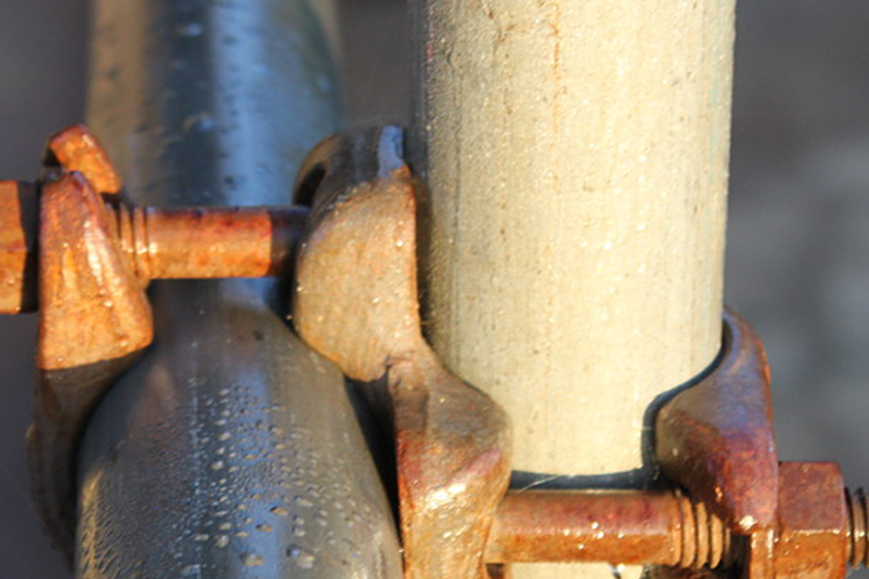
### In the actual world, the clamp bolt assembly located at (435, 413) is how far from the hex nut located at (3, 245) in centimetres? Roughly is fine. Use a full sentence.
Taking depth into account, the clamp bolt assembly located at (435, 413) and the hex nut located at (3, 245) are 7 centimetres apart.

